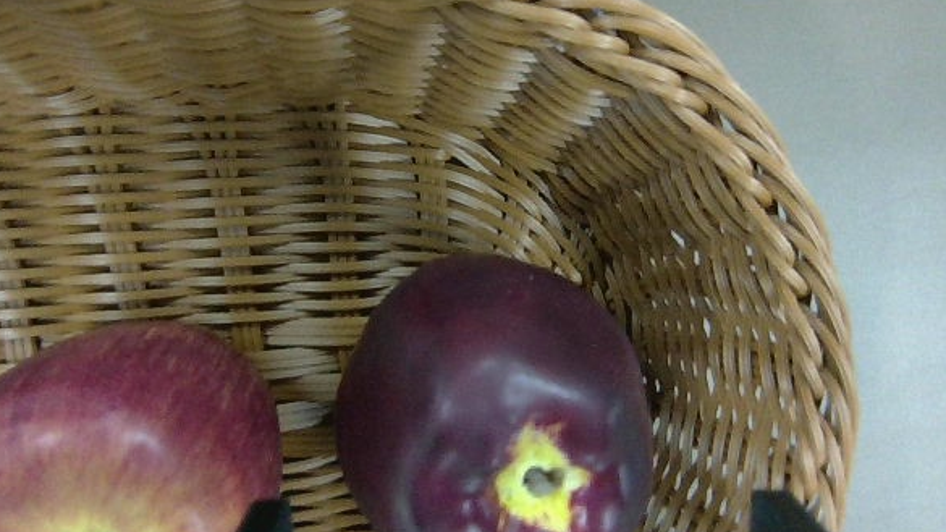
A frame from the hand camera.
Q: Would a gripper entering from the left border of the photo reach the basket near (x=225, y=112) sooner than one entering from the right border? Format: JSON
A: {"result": "yes"}
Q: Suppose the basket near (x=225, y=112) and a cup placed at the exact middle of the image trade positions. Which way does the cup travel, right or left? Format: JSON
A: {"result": "left"}
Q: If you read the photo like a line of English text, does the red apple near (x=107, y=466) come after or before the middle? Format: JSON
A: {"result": "before"}
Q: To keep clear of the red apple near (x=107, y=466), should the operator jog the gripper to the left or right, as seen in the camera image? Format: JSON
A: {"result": "right"}
